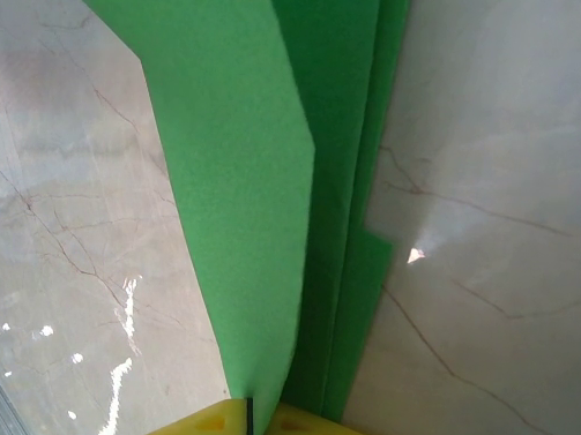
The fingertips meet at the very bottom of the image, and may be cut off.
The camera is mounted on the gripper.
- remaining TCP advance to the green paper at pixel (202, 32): 1.1 cm
